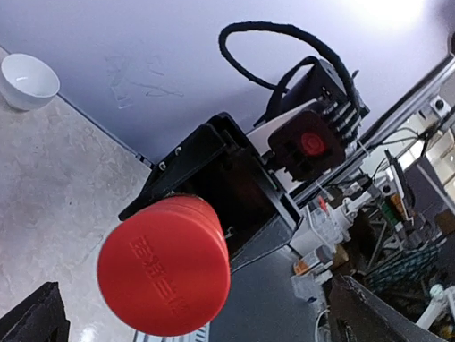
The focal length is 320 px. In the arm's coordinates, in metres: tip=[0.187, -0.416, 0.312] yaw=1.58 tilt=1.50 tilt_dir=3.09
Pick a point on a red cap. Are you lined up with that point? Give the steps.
Red cap: at (163, 265)
Where the gripper would land if it went straight down: (195, 302)
Gap right in the picture ≈ -0.013 m
Gap up in the picture ≈ 0.009 m
Picture right, in the arm's axes = (cos(yaw), sin(yaw)) = (cos(1.58), sin(1.58)) = (-0.009, 1.000)
Picture up, in the arm's axes = (-sin(yaw), cos(yaw)) = (-1.000, -0.009)
Move = gap right · picture right + gap up · picture up = -0.013 · (-0.009, 1.000) + 0.009 · (-1.000, -0.009) = (-0.009, -0.013) m
Goal = tip + move = (0.187, -0.416) + (-0.009, -0.013) = (0.178, -0.429) m
Distance to move = √((-0.009)² + (-0.013)²) = 0.016 m
Lined up (within 0.02 m)? 0.016 < 0.02, so yes
